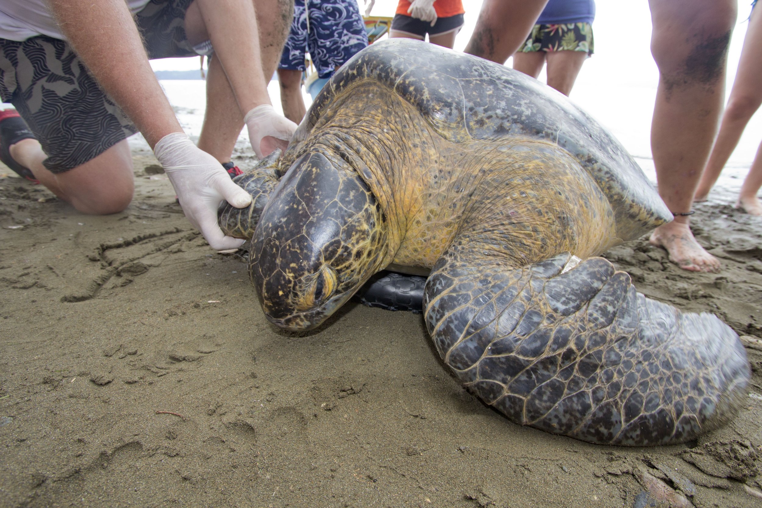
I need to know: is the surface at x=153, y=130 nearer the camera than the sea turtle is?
No.
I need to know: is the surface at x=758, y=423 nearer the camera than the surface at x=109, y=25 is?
Yes.
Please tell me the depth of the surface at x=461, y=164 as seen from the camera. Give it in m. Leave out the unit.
0.635
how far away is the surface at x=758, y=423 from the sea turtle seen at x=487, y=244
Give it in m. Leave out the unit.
0.361
